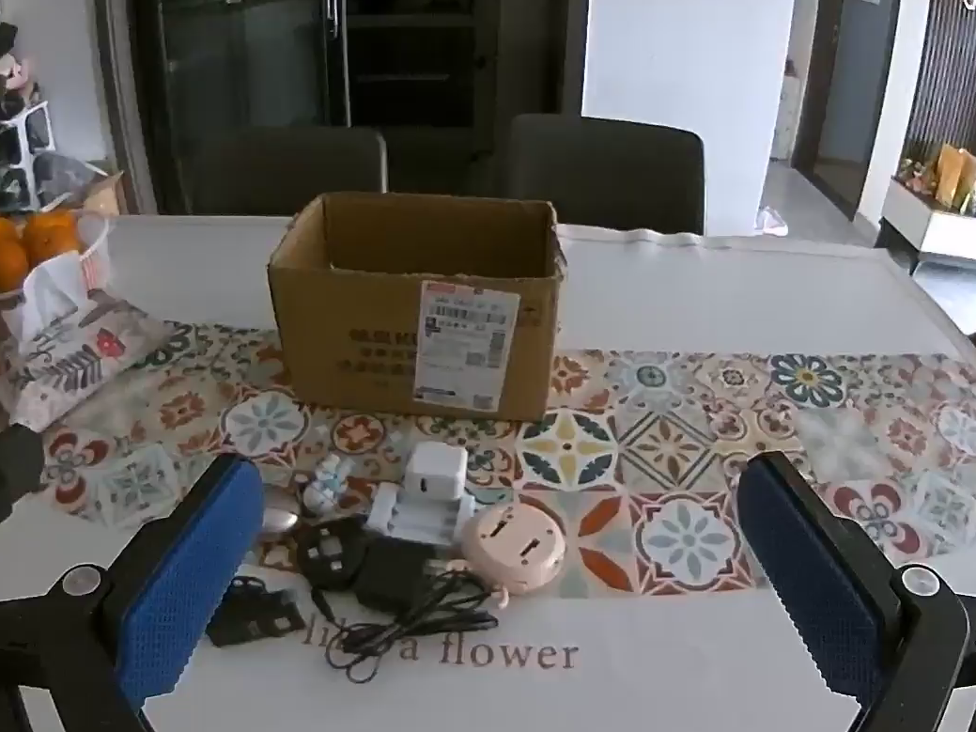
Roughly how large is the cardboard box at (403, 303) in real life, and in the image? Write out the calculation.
True size ~ 22.9 cm
Edge pixels: (271, 295), (557, 313)
Size in the image = sqrt((557 - 271)**2 + (313 - 295)**2) = 287 px
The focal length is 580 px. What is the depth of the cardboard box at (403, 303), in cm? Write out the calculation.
Distance from the camera = focal length * true size / size in the image = 580 * 22.9 / 287 = 46.3 cm
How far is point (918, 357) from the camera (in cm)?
59.8
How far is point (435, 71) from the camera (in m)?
1.840
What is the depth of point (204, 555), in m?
0.084
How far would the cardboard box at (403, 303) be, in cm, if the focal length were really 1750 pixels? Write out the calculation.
Distance from the camera = focal length * true size / size in the image = 1750 * 22.9 / 287 = 139.6 cm
